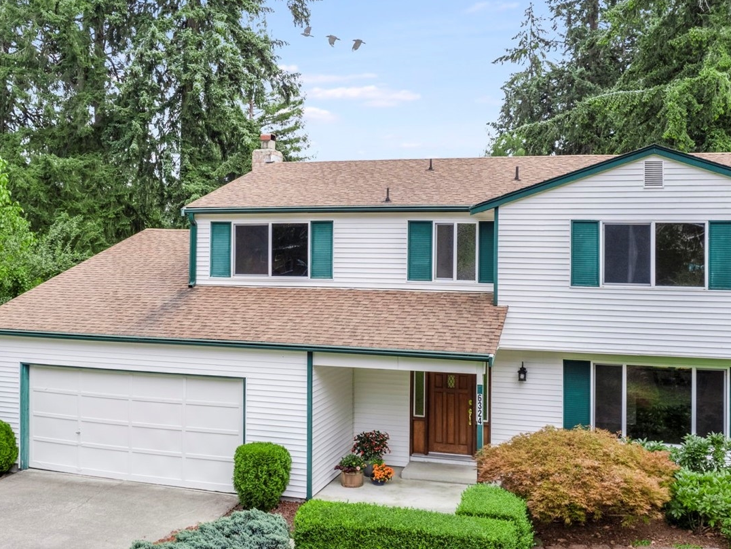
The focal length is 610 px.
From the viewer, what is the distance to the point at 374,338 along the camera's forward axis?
10567 millimetres

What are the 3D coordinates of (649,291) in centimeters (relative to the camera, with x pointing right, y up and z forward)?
(495, -31, 1065)

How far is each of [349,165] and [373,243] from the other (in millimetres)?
3866

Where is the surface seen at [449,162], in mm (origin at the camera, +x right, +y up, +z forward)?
(2097, 2766, 15329)

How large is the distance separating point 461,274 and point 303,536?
6.51m

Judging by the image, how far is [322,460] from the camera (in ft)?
35.6

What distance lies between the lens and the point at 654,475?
8670mm

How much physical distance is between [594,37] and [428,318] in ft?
65.3

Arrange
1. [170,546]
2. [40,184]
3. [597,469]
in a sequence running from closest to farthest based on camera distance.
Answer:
[170,546], [597,469], [40,184]

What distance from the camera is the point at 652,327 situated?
10567 millimetres

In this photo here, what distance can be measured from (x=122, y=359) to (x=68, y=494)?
2.51m

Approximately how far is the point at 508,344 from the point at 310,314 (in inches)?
145

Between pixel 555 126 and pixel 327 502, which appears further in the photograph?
pixel 555 126

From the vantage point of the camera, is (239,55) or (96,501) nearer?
(96,501)

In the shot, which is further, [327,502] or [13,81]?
[13,81]

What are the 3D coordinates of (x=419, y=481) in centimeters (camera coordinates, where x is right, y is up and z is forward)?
(101, -382, 1121)

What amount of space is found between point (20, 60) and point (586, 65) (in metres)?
23.6

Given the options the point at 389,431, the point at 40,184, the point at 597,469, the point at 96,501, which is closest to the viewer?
the point at 597,469

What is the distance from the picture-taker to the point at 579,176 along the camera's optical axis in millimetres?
10974

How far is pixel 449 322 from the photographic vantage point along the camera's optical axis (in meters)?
11.0

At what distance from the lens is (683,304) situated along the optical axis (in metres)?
10.5

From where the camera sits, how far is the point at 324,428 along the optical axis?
10975 mm

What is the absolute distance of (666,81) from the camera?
21.8 meters
